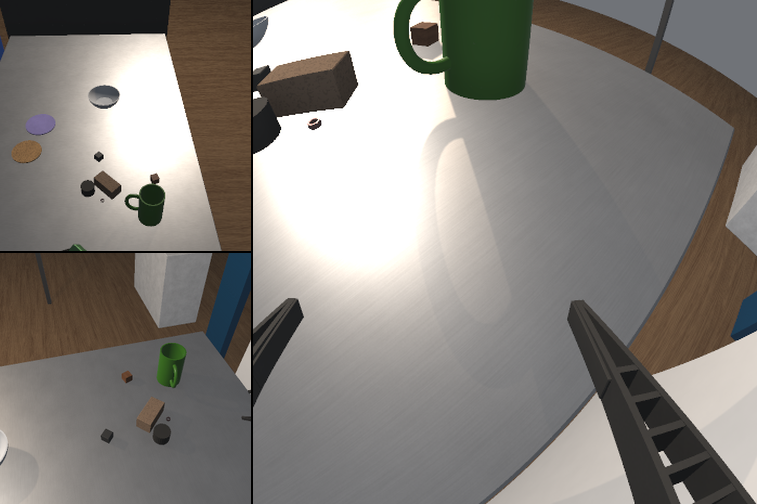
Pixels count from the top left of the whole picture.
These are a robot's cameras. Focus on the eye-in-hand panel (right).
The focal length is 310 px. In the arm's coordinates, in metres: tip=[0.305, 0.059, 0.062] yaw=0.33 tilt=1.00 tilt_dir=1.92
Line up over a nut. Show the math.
Nut: pixel (314, 123)
Going straight down, the gripper lands at: (440, 341)
Offset right in the picture ≈ -0.099 m
Offset up in the picture ≈ 0.149 m
Picture right, in the arm's axes = (cos(yaw), sin(yaw)) = (cos(0.33), sin(0.33)) = (0.946, 0.324)
Picture up, in the arm's axes = (-sin(yaw), cos(yaw)) = (-0.324, 0.946)
Move = offset right · picture right + offset up · picture up = -0.099 · (0.946, 0.324) + 0.149 · (-0.324, 0.946) = (-0.142, 0.109) m
Target = tip + move = (0.305, 0.059) + (-0.142, 0.109) = (0.163, 0.168) m
Length of the move = √((-0.142)² + 0.109²) = 0.179 m
Lined up before moving (within 0.02 m)? 0.179 ≥ 0.02, so no
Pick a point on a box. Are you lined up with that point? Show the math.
Box: pixel (311, 85)
Going straight down, the gripper lands at: (440, 341)
Offset right in the picture ≈ -0.104 m
Offset up in the picture ≈ 0.174 m
Picture right, in the arm's axes = (cos(yaw), sin(yaw)) = (cos(0.33), sin(0.33)) = (0.946, 0.324)
Picture up, in the arm's axes = (-sin(yaw), cos(yaw)) = (-0.324, 0.946)
Move = offset right · picture right + offset up · picture up = -0.104 · (0.946, 0.324) + 0.174 · (-0.324, 0.946) = (-0.155, 0.131) m
Target = tip + move = (0.305, 0.059) + (-0.155, 0.131) = (0.150, 0.190) m
Length of the move = √((-0.155)² + 0.131²) = 0.203 m
Lined up (within 0.02 m)? 0.203 ≥ 0.02, so no
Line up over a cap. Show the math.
Cap: pixel (253, 126)
Going straight down, the gripper lands at: (440, 341)
Offset right in the picture ≈ -0.141 m
Offset up in the picture ≈ 0.136 m
Picture right, in the arm's axes = (cos(yaw), sin(yaw)) = (cos(0.33), sin(0.33)) = (0.946, 0.324)
Picture up, in the arm's axes = (-sin(yaw), cos(yaw)) = (-0.324, 0.946)
Move = offset right · picture right + offset up · picture up = -0.141 · (0.946, 0.324) + 0.136 · (-0.324, 0.946) = (-0.177, 0.083) m
Target = tip + move = (0.305, 0.059) + (-0.177, 0.083) = (0.128, 0.142) m
Length of the move = √((-0.177)² + 0.083²) = 0.195 m
Lined up before moving (within 0.02 m)? 0.195 ≥ 0.02, so no
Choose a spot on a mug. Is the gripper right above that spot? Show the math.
Mug: pixel (474, 37)
Going straight down, the gripper lands at: (440, 341)
Offset right in the picture ≈ 0.019 m
Offset up in the picture ≈ 0.170 m
Picture right, in the arm's axes = (cos(yaw), sin(yaw)) = (cos(0.33), sin(0.33)) = (0.946, 0.324)
Picture up, in the arm's axes = (-sin(yaw), cos(yaw)) = (-0.324, 0.946)
Move = offset right · picture right + offset up · picture up = 0.019 · (0.946, 0.324) + 0.170 · (-0.324, 0.946) = (-0.037, 0.167) m
Target = tip + move = (0.305, 0.059) + (-0.037, 0.167) = (0.268, 0.226) m
Length of the move = √((-0.037)² + 0.167²) = 0.171 m
Lined up (within 0.02 m)? 0.171 ≥ 0.02, so no
